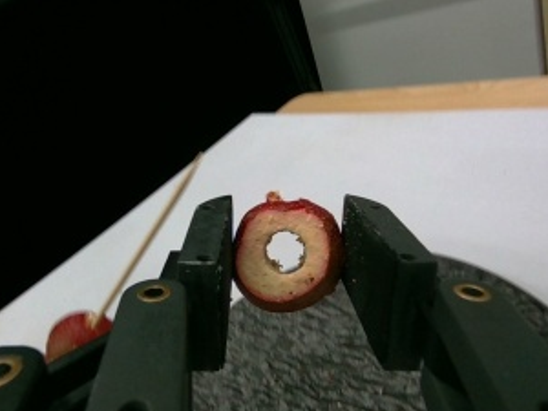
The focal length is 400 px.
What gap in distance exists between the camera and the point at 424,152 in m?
0.351

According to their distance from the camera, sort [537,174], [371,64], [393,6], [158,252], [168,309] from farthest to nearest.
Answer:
[371,64]
[393,6]
[158,252]
[537,174]
[168,309]

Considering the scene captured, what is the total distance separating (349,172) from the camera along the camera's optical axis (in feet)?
1.230

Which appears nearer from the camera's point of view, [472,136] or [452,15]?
[472,136]

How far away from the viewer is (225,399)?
0.713 feet

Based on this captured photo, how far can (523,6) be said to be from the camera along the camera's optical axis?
48.91 inches

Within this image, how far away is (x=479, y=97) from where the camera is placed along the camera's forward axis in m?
0.415

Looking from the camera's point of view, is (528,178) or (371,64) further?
(371,64)

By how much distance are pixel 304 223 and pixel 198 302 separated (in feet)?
0.095

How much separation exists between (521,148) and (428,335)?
0.287 metres

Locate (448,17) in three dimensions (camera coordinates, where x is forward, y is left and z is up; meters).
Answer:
(1.372, -0.591, 0.640)

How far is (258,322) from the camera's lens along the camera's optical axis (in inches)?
9.72

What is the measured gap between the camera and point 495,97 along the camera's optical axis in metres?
0.402

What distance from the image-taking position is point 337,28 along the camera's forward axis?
1637mm

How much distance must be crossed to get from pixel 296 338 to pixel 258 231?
0.162 meters

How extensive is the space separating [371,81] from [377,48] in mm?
137

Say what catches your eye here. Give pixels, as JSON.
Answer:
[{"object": "cored red fruit slice", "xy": [287, 254]}]

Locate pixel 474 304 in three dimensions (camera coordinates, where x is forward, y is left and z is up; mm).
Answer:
(66, -33, -16)
